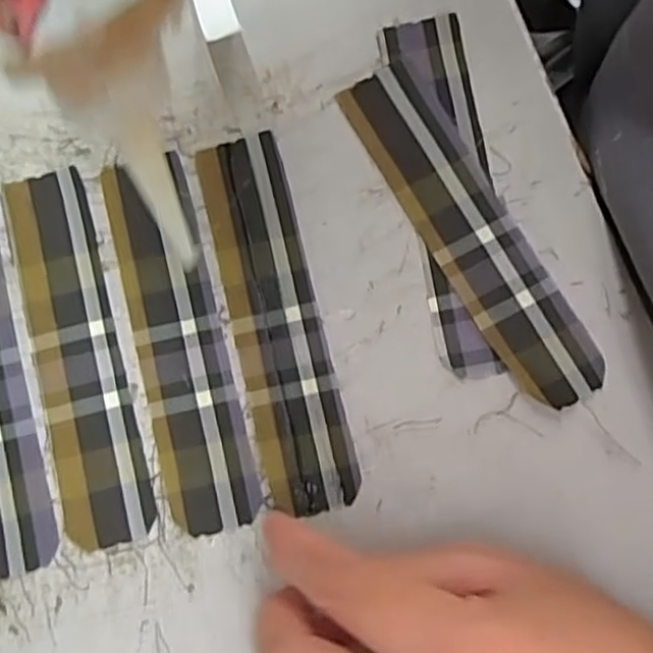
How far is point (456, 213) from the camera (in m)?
0.26
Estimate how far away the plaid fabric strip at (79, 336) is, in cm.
26.1
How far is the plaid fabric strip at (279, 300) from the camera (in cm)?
26.3
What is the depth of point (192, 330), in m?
0.26
